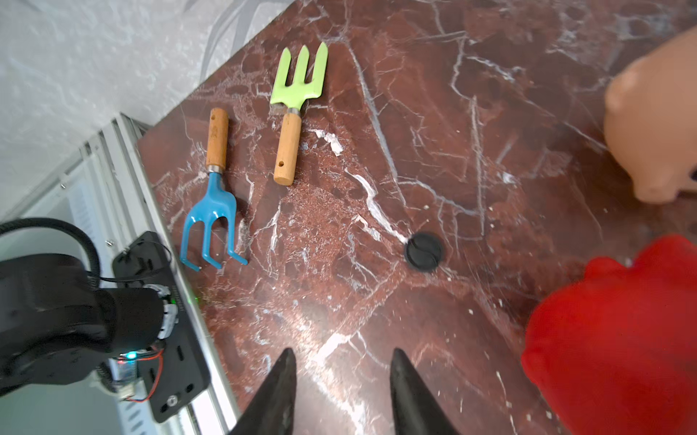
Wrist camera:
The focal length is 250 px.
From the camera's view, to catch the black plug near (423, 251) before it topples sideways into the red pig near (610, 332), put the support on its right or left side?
right
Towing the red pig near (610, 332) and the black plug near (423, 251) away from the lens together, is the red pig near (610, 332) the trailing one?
yes
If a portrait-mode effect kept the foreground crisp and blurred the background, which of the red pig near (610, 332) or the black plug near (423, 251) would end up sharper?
the red pig
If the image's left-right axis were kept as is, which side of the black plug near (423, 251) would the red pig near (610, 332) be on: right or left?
right
